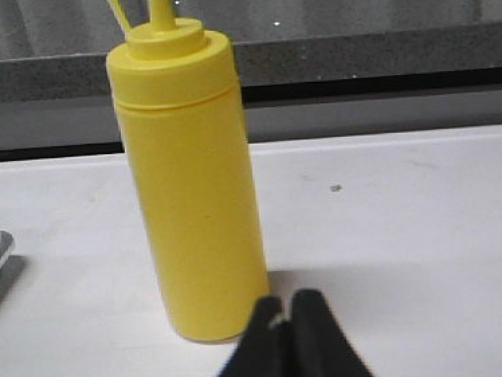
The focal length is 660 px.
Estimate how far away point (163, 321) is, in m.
0.397
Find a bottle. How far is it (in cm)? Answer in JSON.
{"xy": [172, 71], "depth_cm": 29.9}
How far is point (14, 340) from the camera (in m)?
0.394
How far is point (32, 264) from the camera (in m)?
0.462
